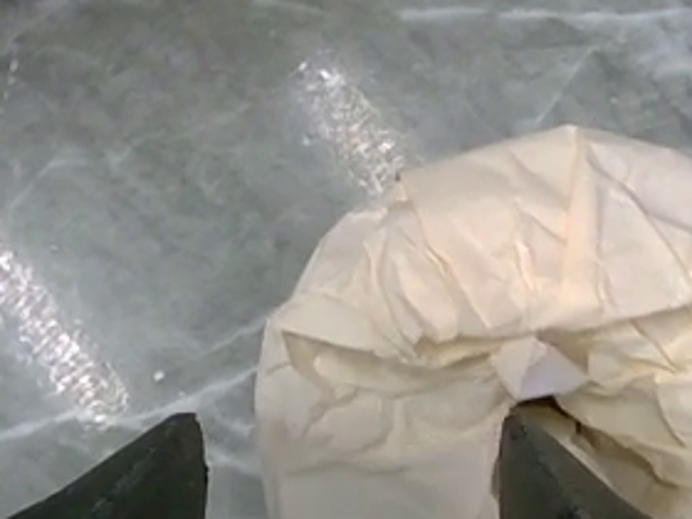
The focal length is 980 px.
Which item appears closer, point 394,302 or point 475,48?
point 394,302

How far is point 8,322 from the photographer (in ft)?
0.955

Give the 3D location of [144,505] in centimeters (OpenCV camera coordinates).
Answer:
(-2.3, 2.9, 11.2)

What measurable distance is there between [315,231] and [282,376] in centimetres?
13.0

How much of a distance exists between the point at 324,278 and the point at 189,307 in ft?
0.435

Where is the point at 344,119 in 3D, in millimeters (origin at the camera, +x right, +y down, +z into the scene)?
(0, -40, 286)

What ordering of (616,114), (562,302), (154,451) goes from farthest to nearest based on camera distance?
(616,114) → (562,302) → (154,451)

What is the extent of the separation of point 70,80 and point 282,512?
0.177 meters

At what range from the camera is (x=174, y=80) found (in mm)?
291

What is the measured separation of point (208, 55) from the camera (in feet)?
0.953

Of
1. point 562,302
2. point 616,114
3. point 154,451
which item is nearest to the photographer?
point 154,451

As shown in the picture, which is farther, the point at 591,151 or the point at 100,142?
the point at 100,142

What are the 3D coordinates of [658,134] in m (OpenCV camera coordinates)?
(0.090, -0.036, 0.278)

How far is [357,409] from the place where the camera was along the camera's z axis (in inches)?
6.17

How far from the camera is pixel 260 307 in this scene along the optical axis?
28.5 centimetres

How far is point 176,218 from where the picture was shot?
0.947 feet

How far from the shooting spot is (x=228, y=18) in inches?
11.44

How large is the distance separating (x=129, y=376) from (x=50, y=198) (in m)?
0.058

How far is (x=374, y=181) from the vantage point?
28.4 centimetres

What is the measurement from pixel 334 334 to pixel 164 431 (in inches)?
1.30

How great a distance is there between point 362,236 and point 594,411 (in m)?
0.049

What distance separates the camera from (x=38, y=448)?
288 millimetres
